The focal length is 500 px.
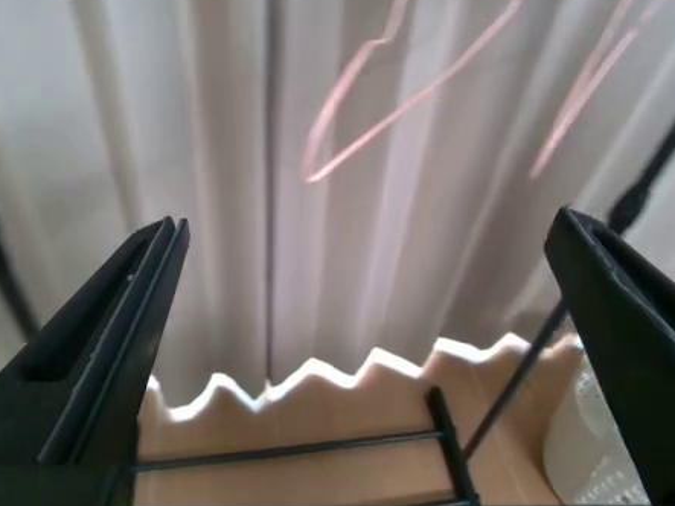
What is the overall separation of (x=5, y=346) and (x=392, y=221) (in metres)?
0.89

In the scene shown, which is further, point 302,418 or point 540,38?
point 302,418

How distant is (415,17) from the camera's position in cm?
69.8

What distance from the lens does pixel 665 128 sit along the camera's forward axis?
929 millimetres

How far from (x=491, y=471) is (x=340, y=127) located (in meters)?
0.92

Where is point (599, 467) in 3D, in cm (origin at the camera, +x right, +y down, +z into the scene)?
(52.4, 43.0, 99.6)

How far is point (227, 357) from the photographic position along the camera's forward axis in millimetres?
1223

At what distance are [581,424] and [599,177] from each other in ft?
1.65

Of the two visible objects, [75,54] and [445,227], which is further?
[445,227]

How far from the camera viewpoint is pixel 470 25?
72.4 centimetres

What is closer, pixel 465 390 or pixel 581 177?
pixel 581 177

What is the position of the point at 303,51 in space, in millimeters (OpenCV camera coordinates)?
(-49, -286, 698)

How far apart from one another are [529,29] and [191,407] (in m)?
1.11

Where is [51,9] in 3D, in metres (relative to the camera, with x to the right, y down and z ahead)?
(-0.360, -0.305, 0.608)

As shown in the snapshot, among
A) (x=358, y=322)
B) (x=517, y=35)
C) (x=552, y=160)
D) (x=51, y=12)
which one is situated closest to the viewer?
(x=51, y=12)

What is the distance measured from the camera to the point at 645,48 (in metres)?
0.79

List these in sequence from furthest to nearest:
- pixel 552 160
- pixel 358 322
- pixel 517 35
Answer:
pixel 358 322 → pixel 552 160 → pixel 517 35

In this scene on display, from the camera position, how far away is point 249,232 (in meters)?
0.88

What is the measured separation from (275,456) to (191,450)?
201 millimetres

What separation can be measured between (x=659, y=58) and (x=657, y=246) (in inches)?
21.40

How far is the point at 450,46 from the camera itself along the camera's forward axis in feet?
2.44

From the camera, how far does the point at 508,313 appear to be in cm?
129.0

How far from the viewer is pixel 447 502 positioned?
1.14 m
